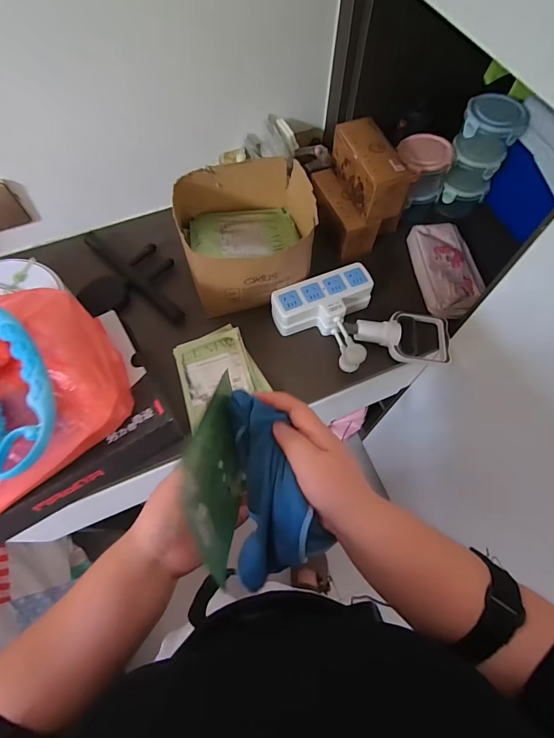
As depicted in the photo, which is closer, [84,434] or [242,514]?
[242,514]

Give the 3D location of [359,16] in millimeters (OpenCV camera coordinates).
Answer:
(130, -558, 594)

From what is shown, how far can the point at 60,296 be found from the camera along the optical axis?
1.629ft

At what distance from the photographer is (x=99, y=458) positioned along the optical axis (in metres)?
0.492

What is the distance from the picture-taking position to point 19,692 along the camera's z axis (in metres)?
0.250

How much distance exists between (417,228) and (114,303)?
60.0 centimetres

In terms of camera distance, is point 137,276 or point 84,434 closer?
point 84,434

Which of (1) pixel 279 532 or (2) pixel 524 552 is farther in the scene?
(2) pixel 524 552

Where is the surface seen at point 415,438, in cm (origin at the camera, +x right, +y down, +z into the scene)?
(34.1, 17.0, 92.3)

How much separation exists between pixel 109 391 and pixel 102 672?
29.1cm

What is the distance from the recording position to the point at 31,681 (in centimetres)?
25.4

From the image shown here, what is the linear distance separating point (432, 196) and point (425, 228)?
6.2cm

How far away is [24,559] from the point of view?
854 mm

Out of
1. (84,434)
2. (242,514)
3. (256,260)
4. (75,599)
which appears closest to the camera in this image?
(75,599)

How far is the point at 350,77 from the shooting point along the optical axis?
2.191ft

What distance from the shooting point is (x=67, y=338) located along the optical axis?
465 millimetres

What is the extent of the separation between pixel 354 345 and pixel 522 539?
0.472 m

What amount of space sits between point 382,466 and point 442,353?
60.7 centimetres

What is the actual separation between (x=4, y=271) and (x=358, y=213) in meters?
0.617

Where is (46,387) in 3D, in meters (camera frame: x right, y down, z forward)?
(-0.253, 0.020, 0.412)

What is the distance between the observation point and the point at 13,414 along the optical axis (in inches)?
17.13

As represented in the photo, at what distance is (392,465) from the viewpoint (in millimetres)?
1072

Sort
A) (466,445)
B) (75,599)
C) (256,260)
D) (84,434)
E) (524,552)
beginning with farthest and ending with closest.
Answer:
(466,445), (524,552), (256,260), (84,434), (75,599)
